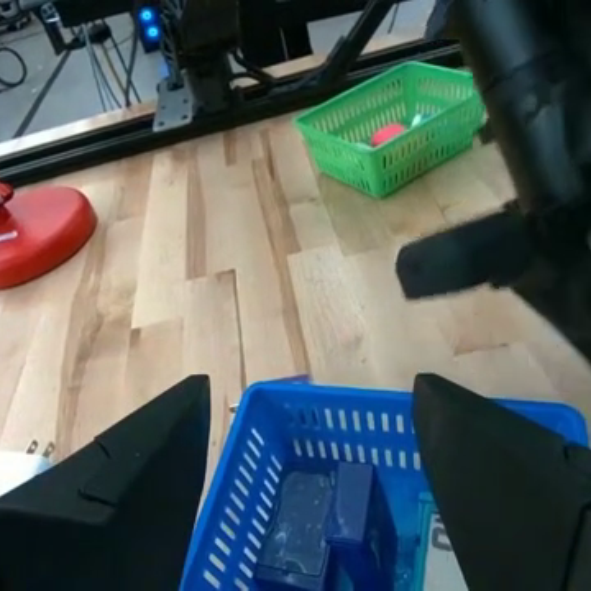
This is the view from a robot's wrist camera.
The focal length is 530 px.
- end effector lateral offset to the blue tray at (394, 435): right by 0.052 meters
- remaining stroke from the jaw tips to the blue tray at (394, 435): 0.126 meters
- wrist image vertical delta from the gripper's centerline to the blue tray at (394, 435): down by 0.096 meters
